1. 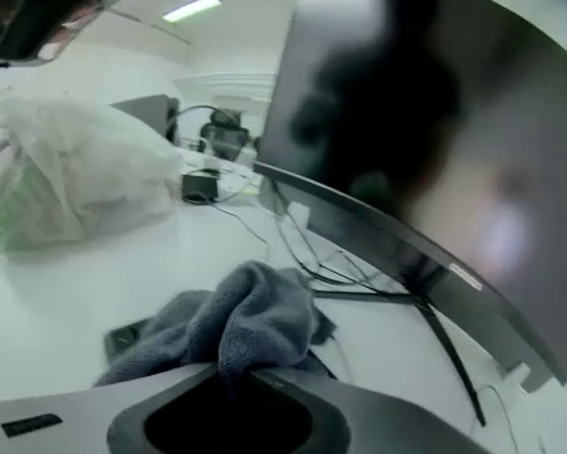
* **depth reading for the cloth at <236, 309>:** 9.5cm
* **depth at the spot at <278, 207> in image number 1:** 41.7cm
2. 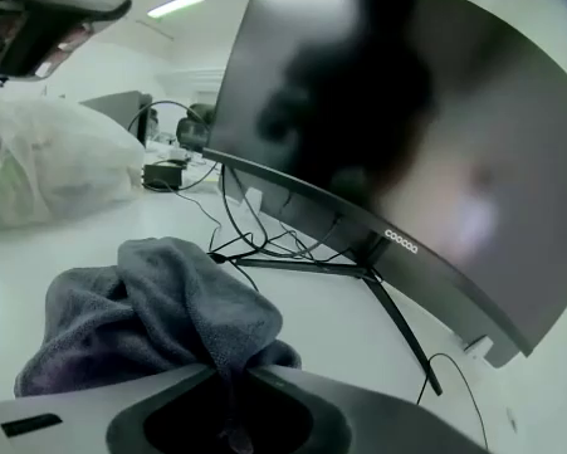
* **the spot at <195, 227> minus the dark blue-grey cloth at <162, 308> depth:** 19.0cm
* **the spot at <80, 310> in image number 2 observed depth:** 7.1cm
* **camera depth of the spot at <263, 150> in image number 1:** 27.5cm
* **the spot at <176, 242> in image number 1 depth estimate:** 22.7cm
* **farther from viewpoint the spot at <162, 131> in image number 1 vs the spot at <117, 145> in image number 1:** the spot at <162, 131> in image number 1
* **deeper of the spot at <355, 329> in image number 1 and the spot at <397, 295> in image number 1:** the spot at <397, 295> in image number 1
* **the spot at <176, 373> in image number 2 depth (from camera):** 6.0cm
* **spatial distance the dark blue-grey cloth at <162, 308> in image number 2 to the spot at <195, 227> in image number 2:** 20.8cm
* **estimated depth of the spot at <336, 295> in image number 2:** 25.7cm
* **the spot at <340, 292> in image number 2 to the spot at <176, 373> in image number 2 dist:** 24.6cm
